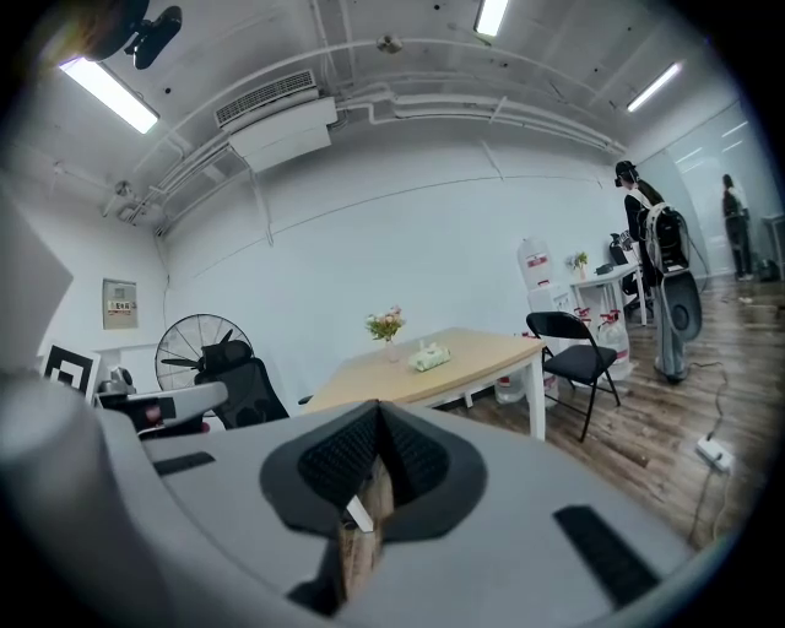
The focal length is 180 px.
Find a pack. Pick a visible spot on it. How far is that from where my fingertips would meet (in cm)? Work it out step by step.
Where the fingertips would meet: at (374, 399), depth ≈ 10.7 cm
Pack: at (429, 359), depth ≈ 73.1 cm
Forward = object depth − fingertip depth = 73.1 − 10.7 = 62.4 cm
Right of the fingertips ≈ 18.5 cm
Down from the fingertips ≈ 13.9 cm
Straight-line distance = √(forward² + right² + down²) = √(62.4² + 18.5² + 13.9²) = 66.6 cm
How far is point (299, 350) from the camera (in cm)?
156.5
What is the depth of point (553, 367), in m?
0.906
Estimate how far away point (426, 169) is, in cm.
159.1
